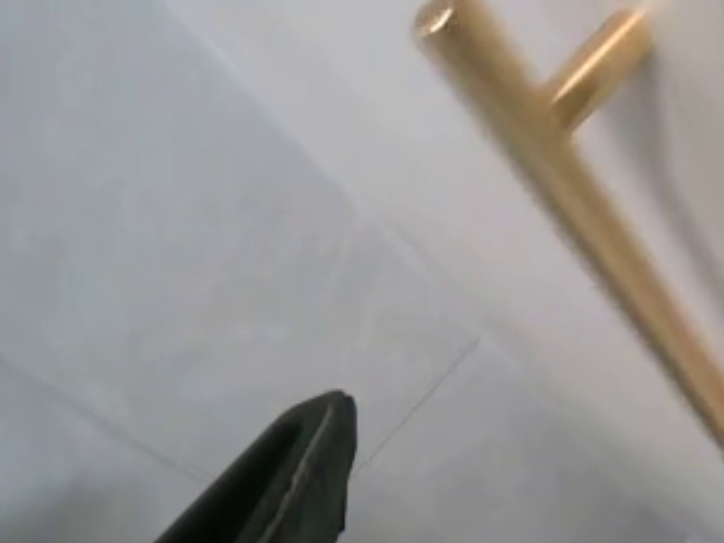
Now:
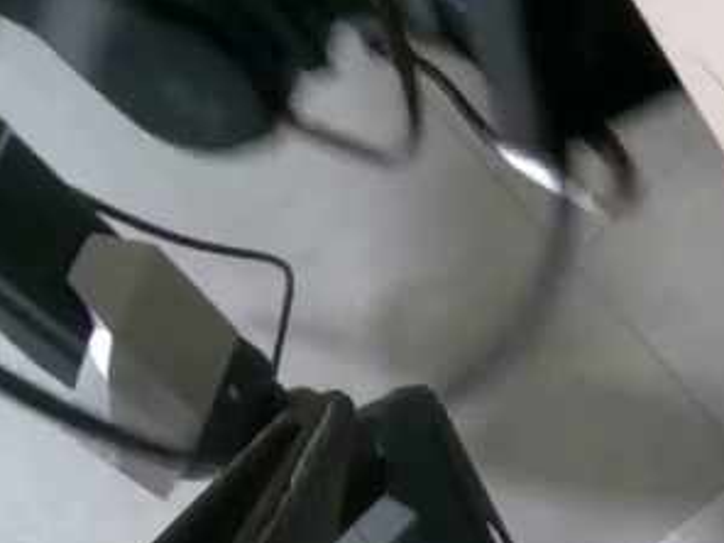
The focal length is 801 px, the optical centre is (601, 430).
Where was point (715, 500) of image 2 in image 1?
out of view
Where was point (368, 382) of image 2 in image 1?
out of view
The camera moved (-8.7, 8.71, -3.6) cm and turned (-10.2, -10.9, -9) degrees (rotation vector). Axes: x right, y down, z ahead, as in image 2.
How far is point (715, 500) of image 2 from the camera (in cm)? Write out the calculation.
In image 1: out of view, so can't triangulate
Depth by eye ≈ 93.5 cm
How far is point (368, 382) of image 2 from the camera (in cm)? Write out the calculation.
In image 1: out of view, so can't triangulate
Depth by eye ≈ 69.6 cm
